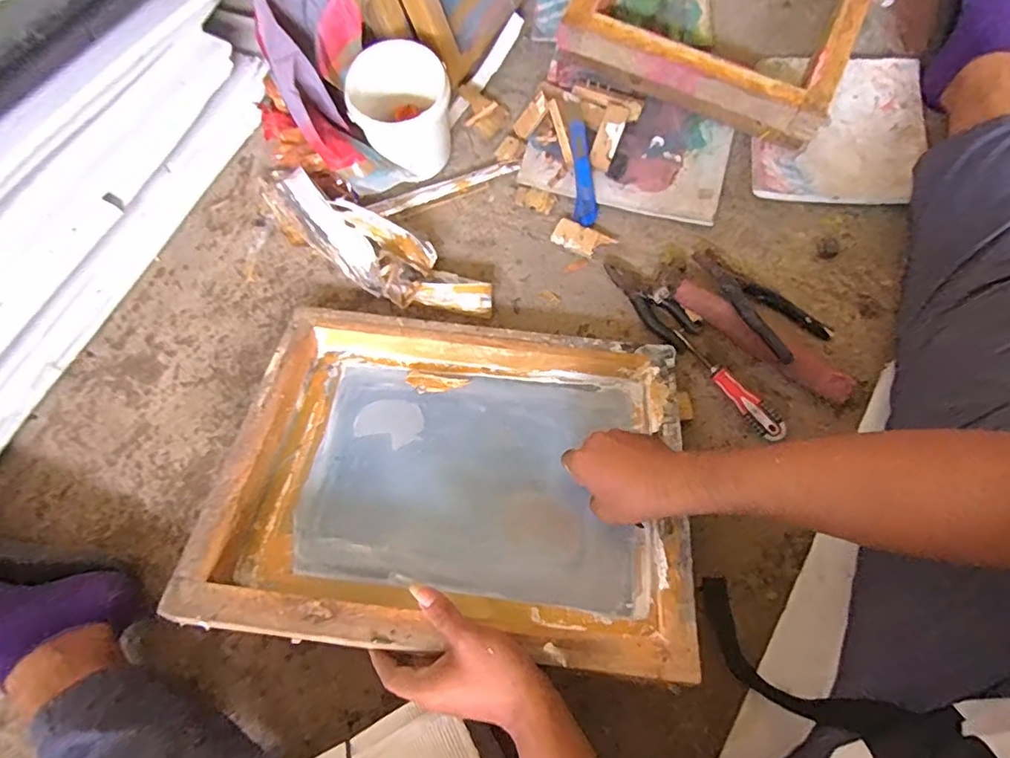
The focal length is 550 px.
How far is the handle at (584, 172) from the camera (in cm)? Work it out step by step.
Endpoints: (581, 120), (586, 227)
Actual size ≈ 14.5 cm
Size in the image = sqrt((586 - 581)^2 + (227 - 120)^2) = 107 px
Depth = focal length * actual size / size in the image = 550 * 14.5 / 107 = 74.5 cm
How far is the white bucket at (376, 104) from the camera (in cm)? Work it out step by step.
Endpoints: (416, 41), (417, 179)
Actual size ≈ 18.0 cm
Size in the image = sqrt((417 - 416)^2 + (179 - 41)^2) = 138 px
Depth = focal length * actual size / size in the image = 550 * 18.0 / 138 = 71.7 cm
